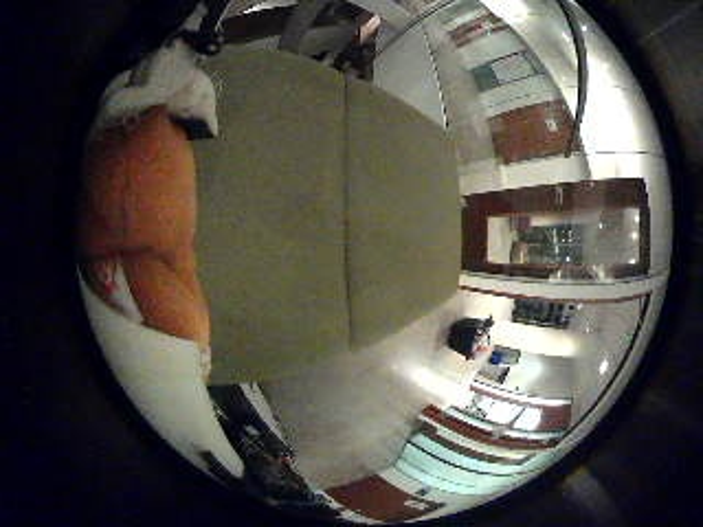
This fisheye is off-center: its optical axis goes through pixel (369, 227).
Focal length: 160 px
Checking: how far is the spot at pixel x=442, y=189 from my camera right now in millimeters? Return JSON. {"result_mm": 587}
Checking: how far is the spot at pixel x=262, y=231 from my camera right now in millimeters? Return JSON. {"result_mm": 240}
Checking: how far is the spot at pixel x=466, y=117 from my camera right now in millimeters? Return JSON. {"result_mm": 1501}
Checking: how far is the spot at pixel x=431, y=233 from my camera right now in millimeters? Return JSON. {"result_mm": 533}
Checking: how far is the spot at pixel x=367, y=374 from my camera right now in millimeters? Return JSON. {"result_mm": 898}
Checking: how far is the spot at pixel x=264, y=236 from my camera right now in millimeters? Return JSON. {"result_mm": 242}
